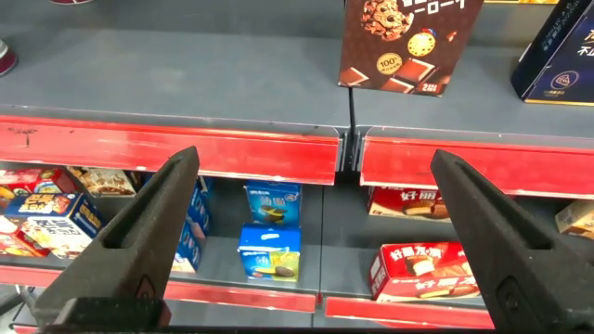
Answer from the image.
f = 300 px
Can you tell me whether the surface at (x=485, y=137) or the surface at (x=257, y=274) is closer to the camera? the surface at (x=485, y=137)
Is the gap between the camera and the surface at (x=236, y=71) smaller than 10 cm? (Y/N) N
Between the surface at (x=570, y=223) and the surface at (x=387, y=120), which is further from where the shot was taken? the surface at (x=570, y=223)
From the camera's point of view, is the surface at (x=535, y=163) or the surface at (x=269, y=63) farther away? the surface at (x=269, y=63)
